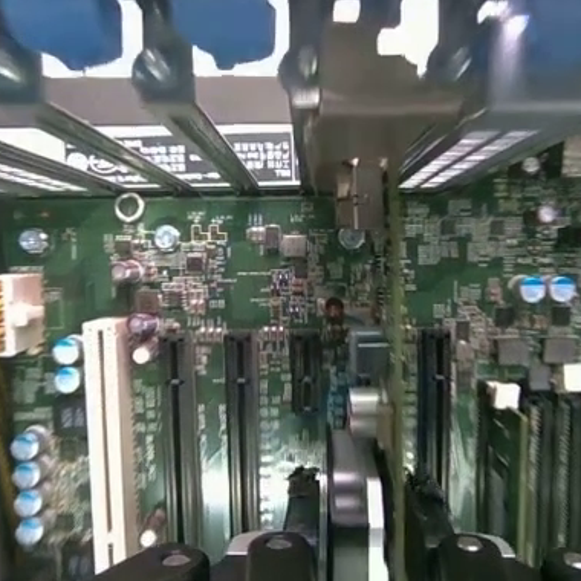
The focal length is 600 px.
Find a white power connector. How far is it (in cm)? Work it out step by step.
Position in the image: (23, 334)
Edge pixels: (3, 274), (8, 356)
Span in the image = sqrt((8 - 3)**2 + (356 - 274)**2) = 82 px
Physical span ~ 2.3 cm
Distance from the camera = focal length * physical span / span in the image = 600 * 2.3 / 82 = 16.8 cm
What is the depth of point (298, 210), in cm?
19.1
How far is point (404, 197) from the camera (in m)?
0.192
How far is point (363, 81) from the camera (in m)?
0.085
